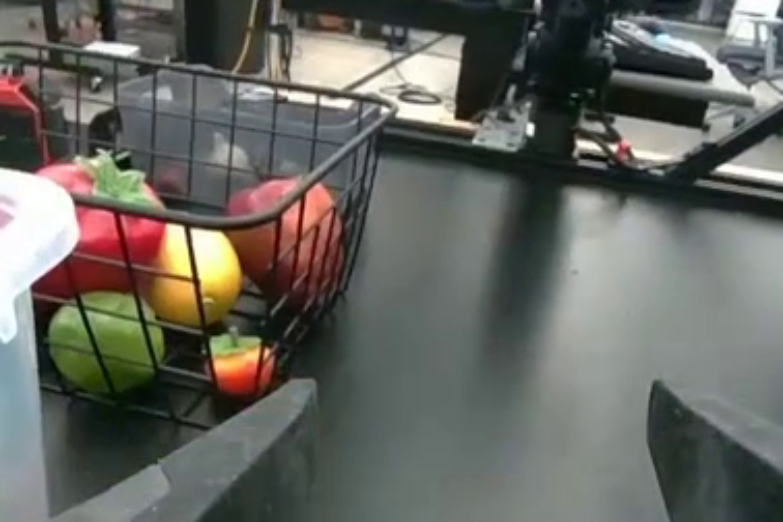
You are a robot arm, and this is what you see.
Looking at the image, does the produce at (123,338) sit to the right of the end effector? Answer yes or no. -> No.
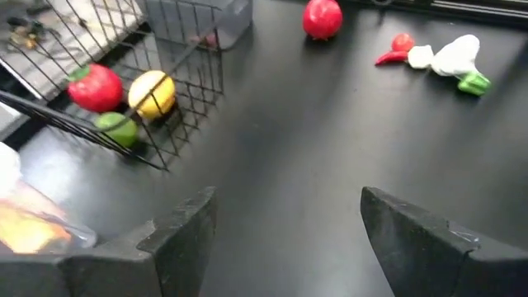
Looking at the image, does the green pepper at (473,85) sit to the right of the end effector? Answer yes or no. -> Yes.
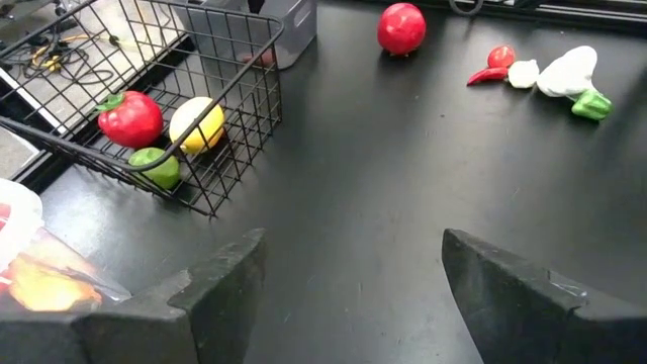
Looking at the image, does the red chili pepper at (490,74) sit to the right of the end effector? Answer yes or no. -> Yes.
